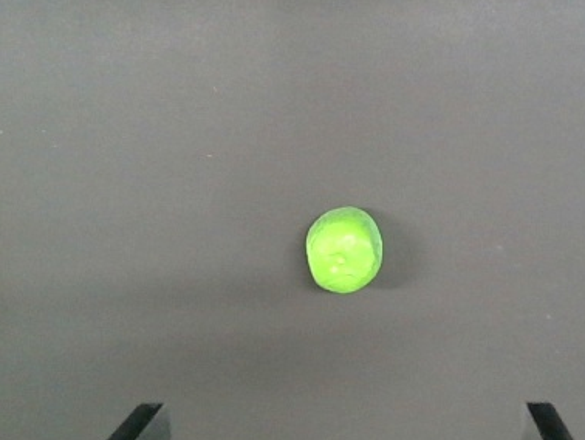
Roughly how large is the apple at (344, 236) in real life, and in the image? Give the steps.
True size ≈ 7.9 cm
Edge pixels: (344, 206), (344, 293)
Size in pixels = 293 − 206 = 87 px
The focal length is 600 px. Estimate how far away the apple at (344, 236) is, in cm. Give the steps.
Distance = focal length × true size ÷ size in pixels = 600 × 7.9 ÷ 87 = 54.5 cm
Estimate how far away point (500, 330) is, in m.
0.60
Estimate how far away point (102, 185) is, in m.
0.59
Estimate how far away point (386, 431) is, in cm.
62.5
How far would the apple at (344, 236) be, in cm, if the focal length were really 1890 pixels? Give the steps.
Distance = focal length × true size ÷ size in pixels = 1890 × 7.9 ÷ 87 = 171.6 cm
